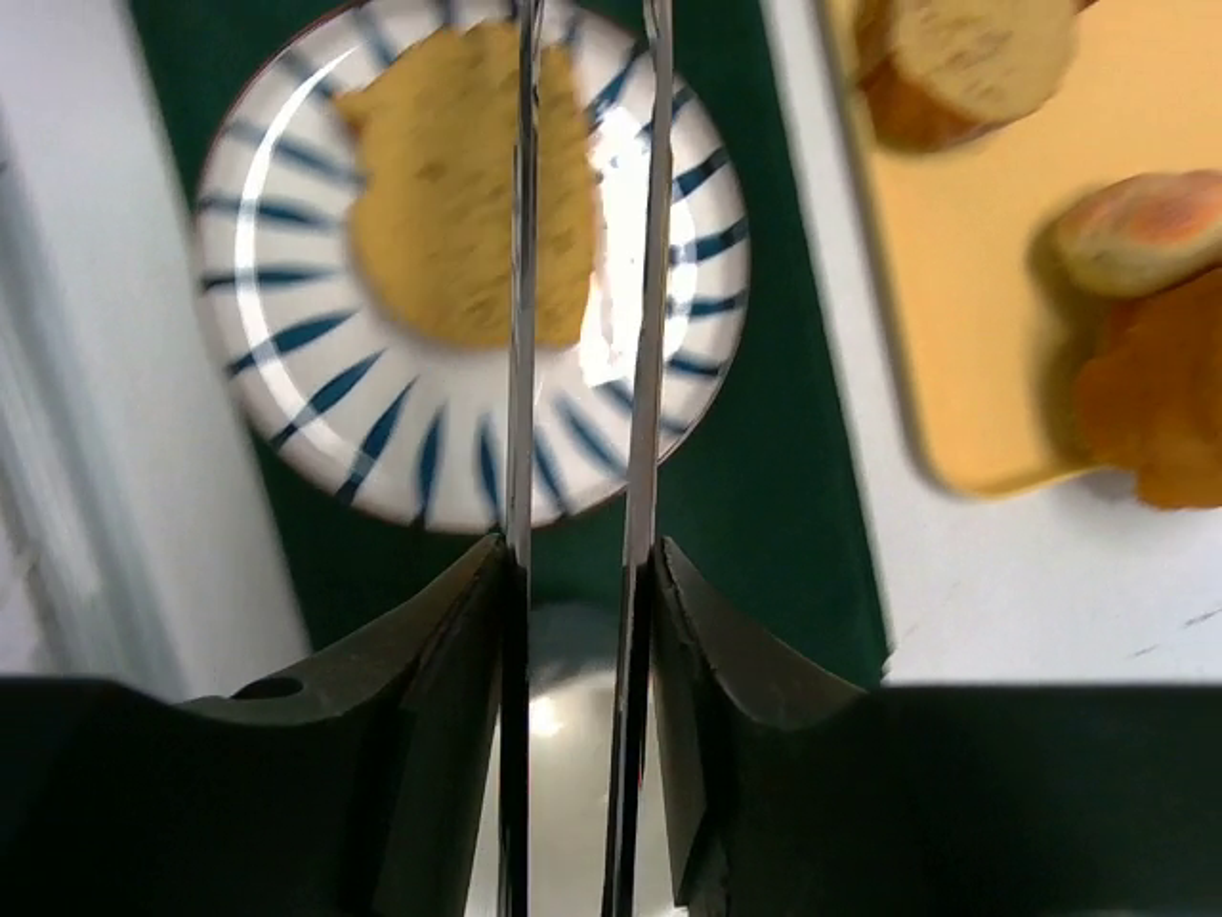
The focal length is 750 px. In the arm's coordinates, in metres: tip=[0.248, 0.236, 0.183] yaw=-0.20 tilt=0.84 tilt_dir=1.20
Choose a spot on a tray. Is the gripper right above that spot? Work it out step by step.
Tray: at (995, 335)
Where the gripper would land: (527, 489)
Gap right in the image ≈ 0.213 m
Gap up in the image ≈ 0.068 m
Image right, in the arm's axes = (cos(yaw), sin(yaw)) = (cos(-0.20), sin(-0.20)) = (0.980, -0.199)
Image up, in the arm's axes = (-sin(yaw), cos(yaw)) = (0.199, 0.980)
Move = gap right * image right + gap up * image up = 0.213 * (0.980, -0.199) + 0.068 * (0.199, 0.980) = (0.222, 0.024) m
Target = tip + move = (0.248, 0.236) + (0.222, 0.024) = (0.470, 0.260) m
Distance to move = sqrt(0.222^2 + 0.024^2) = 0.223 m
Lined up (within 0.02 m)? 0.223 >= 0.02, so no
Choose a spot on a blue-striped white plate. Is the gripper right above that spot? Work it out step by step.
Blue-striped white plate: at (392, 419)
Where the gripper would land: (527, 489)
Gap right in the image ≈ -0.051 m
Gap up in the image ≈ 0.027 m
Image right, in the arm's axes = (cos(yaw), sin(yaw)) = (cos(-0.20), sin(-0.20)) = (0.980, -0.199)
Image up, in the arm's axes = (-sin(yaw), cos(yaw)) = (0.199, 0.980)
Move = gap right * image right + gap up * image up = -0.051 * (0.980, -0.199) + 0.027 * (0.199, 0.980) = (-0.045, 0.037) m
Target = tip + move = (0.248, 0.236) + (-0.045, 0.037) = (0.203, 0.273) m
Distance to move = sqrt((-0.045)^2 + 0.037^2) = 0.058 m
Lined up (within 0.02 m)? 0.058 >= 0.02, so no
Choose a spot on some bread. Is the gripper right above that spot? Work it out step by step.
Bread: at (1142, 234)
Where the gripper would land: (527, 489)
Gap right in the image ≈ 0.240 m
Gap up in the image ≈ 0.103 m
Image right, in the arm's axes = (cos(yaw), sin(yaw)) = (cos(-0.20), sin(-0.20)) = (0.980, -0.199)
Image up, in the arm's axes = (-sin(yaw), cos(yaw)) = (0.199, 0.980)
Move = gap right * image right + gap up * image up = 0.240 * (0.980, -0.199) + 0.103 * (0.199, 0.980) = (0.256, 0.053) m
Target = tip + move = (0.248, 0.236) + (0.256, 0.053) = (0.504, 0.289) m
Distance to move = sqrt(0.256^2 + 0.053^2) = 0.261 m
Lined up (within 0.02 m)? 0.261 >= 0.02, so no
